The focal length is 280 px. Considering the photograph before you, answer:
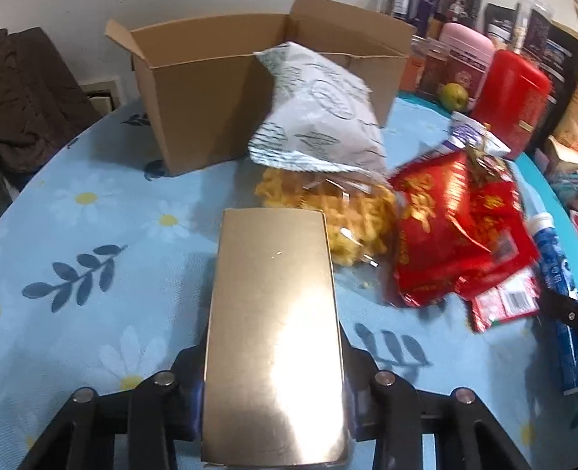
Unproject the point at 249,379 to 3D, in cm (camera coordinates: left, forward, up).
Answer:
(1.2, 7.8, -4.5)

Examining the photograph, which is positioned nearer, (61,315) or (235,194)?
(61,315)

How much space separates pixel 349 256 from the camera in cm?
14.7

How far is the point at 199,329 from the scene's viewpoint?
120mm

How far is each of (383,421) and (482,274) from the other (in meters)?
0.097

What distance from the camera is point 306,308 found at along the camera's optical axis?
94 mm

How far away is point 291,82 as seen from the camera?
0.134 meters

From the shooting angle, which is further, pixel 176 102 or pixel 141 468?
pixel 176 102

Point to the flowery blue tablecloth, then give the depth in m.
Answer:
(59, 236), 0.132 m

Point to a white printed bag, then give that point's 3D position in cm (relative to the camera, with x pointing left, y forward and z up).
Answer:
(318, 122), at (-1.5, 12.6, 5.4)

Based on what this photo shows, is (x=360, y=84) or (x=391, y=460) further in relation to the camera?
(x=360, y=84)

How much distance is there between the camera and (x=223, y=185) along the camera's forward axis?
192 millimetres

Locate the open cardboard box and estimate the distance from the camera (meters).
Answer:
(209, 94), 0.157 meters

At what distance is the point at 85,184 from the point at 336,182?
17.7cm

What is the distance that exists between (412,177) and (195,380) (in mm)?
139

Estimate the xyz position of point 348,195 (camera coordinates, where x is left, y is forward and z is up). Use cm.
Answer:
(-3.3, 15.3, 2.2)

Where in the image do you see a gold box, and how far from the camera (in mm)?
(273, 331), 88 mm

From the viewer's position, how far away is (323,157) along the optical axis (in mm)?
134

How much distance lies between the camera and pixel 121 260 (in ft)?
0.441

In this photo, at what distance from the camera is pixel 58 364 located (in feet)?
0.292

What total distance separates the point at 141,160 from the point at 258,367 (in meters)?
0.189
